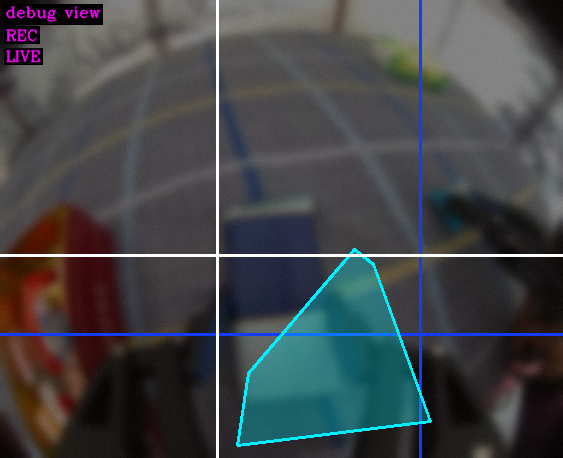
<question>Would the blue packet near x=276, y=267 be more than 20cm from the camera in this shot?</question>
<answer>Nope</answer>
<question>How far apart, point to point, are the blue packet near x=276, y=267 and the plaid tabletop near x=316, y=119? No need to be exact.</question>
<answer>Best guess: 15cm.</answer>
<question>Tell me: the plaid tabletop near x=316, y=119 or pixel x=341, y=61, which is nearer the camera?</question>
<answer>The plaid tabletop near x=316, y=119 sits closer.</answer>
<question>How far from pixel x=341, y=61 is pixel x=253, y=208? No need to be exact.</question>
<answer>Straight line: 32cm.</answer>
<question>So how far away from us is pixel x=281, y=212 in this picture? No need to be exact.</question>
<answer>Depth: 12cm.</answer>
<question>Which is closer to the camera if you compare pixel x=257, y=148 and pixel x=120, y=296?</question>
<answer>Pretty sure it's pixel x=120, y=296.</answer>
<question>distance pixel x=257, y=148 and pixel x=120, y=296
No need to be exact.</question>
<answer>My estimate is 16cm.</answer>
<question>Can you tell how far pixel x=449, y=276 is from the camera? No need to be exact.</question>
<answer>13cm, roughly.</answer>
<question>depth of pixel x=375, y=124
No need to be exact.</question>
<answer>Close to 19cm.</answer>
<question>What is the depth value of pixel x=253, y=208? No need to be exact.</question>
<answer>13cm.</answer>
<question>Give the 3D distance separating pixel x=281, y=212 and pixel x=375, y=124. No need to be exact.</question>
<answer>roughly 16cm</answer>
